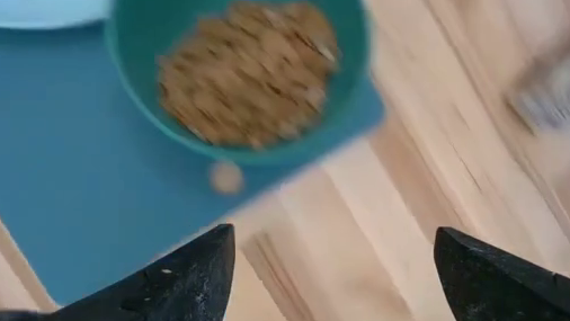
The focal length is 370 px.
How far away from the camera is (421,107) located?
1.005ft

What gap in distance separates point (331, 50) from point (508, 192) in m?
0.200

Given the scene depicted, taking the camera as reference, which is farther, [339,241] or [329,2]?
[339,241]

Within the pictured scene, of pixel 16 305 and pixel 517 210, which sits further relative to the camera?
pixel 517 210

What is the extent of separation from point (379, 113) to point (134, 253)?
0.214 m

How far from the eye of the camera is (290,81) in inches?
9.96

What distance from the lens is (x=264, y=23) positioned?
0.854 feet

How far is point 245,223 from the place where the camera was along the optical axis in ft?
0.900

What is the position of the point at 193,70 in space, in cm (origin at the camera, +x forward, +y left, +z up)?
(24.8, 6.0, 5.9)

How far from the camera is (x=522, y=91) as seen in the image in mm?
313

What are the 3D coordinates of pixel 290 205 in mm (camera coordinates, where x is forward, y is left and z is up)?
(281, -4, -35)

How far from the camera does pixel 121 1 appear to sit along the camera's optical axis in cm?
21.0

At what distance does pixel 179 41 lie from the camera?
0.261 m

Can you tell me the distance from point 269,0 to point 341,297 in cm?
22.9

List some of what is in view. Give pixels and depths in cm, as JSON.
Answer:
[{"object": "bowl", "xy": [242, 70], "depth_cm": 24.5}]

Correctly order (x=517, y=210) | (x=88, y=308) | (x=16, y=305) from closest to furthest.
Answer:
(x=88, y=308) → (x=16, y=305) → (x=517, y=210)

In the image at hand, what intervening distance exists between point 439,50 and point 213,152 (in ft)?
0.734

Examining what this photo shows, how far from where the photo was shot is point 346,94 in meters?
0.241
